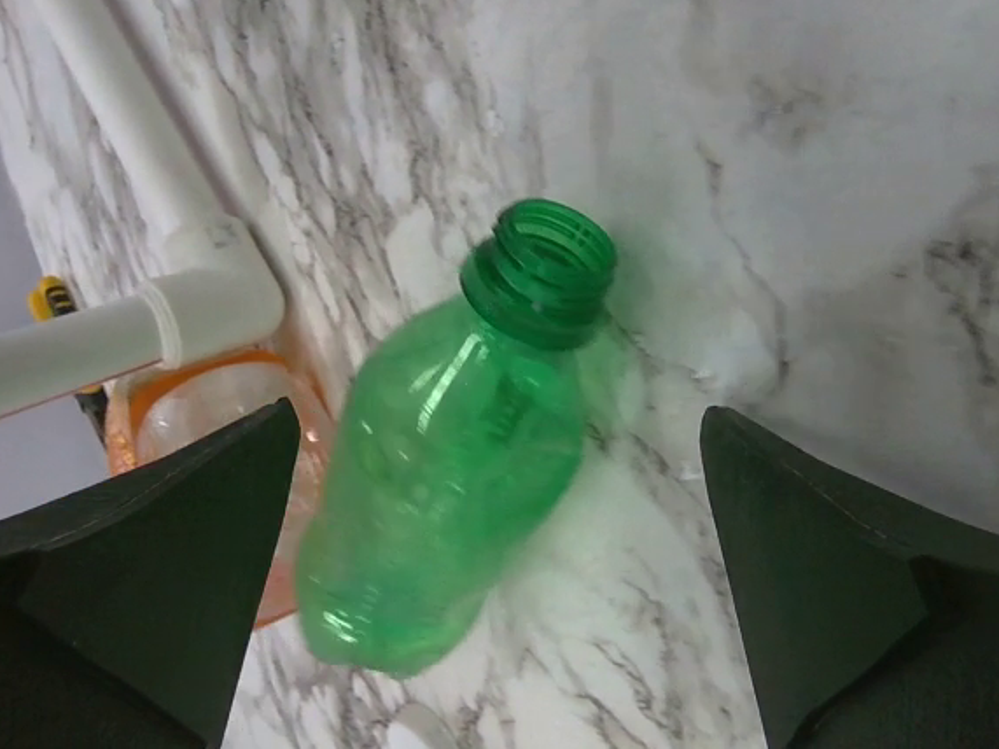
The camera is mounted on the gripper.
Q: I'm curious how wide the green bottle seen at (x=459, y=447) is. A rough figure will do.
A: 6 cm.
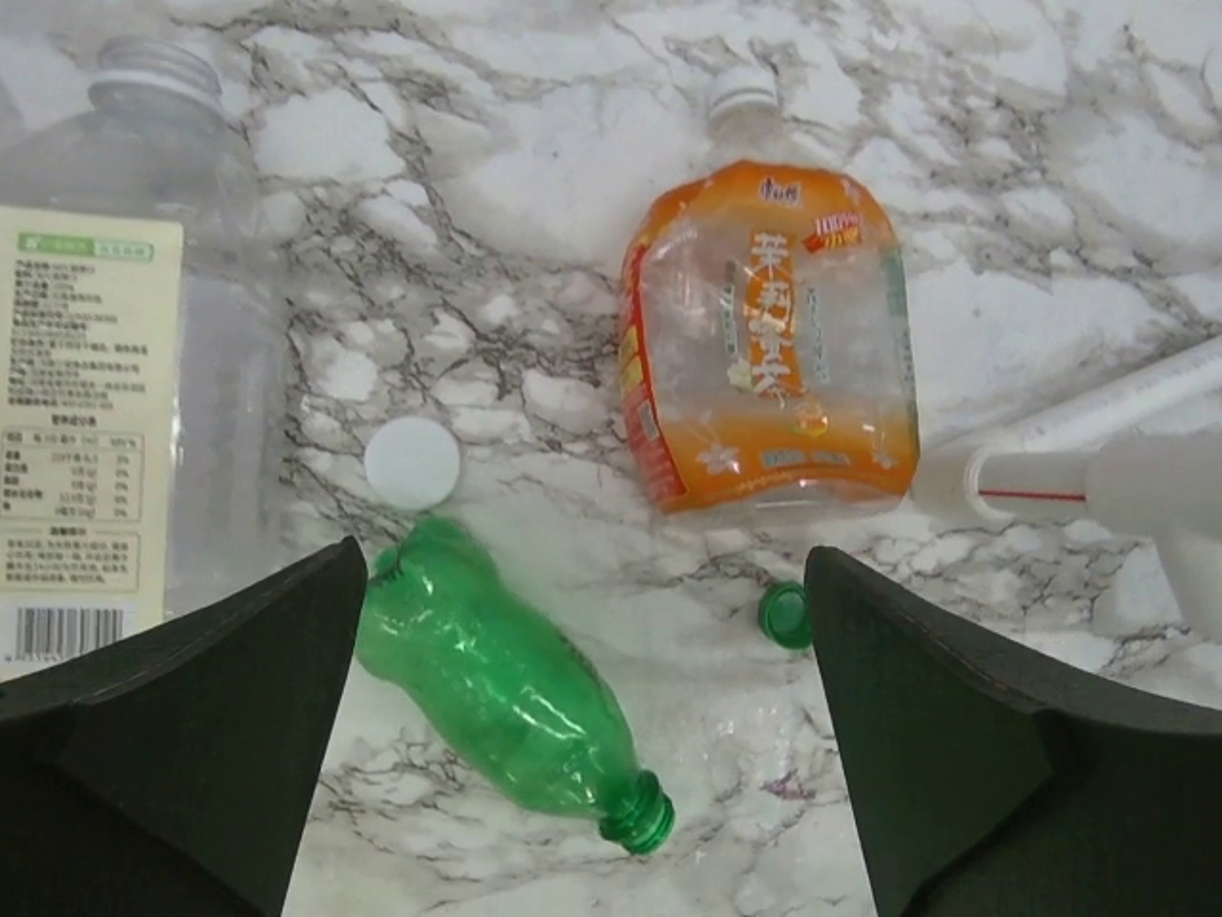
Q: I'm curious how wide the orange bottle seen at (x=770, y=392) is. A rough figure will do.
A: 12 cm.
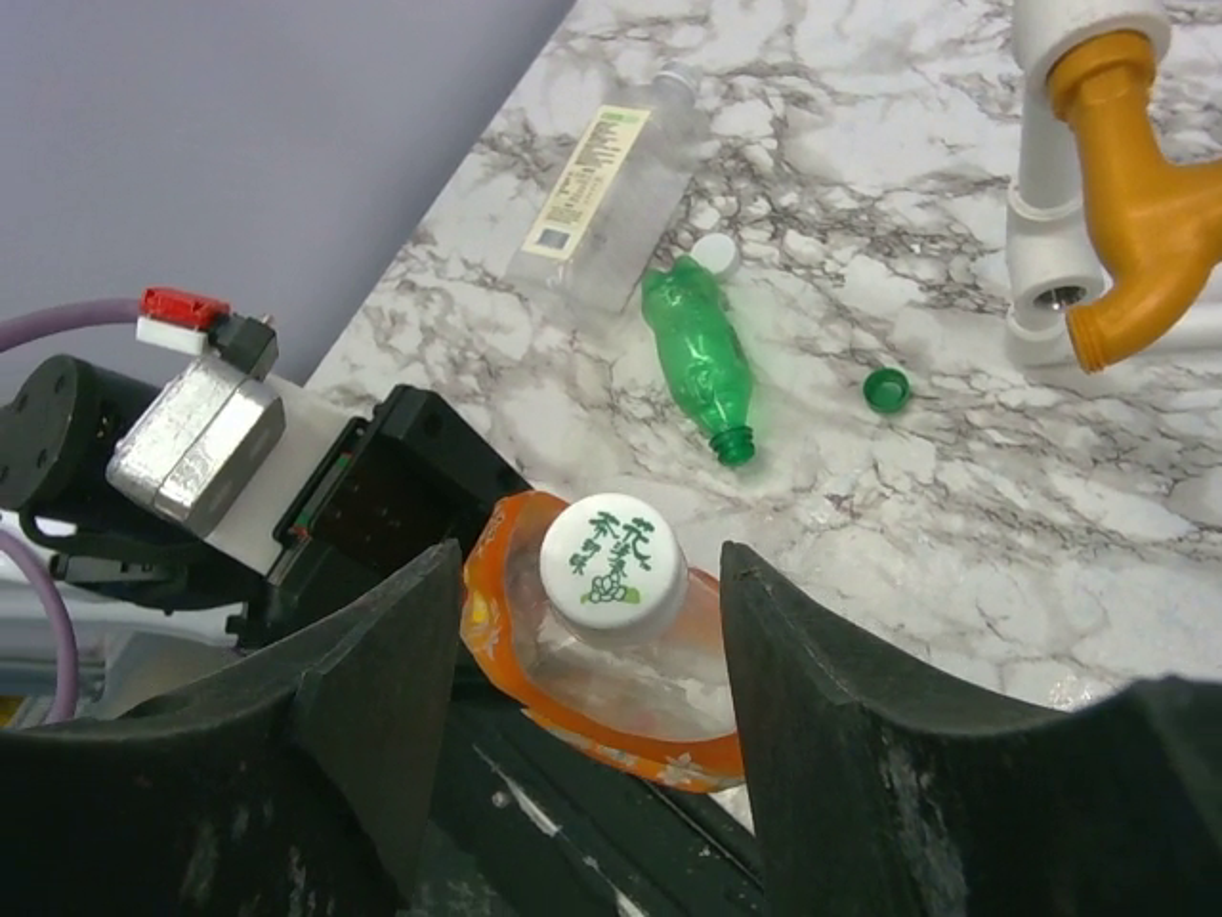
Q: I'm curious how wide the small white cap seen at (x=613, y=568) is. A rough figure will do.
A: 3 cm.
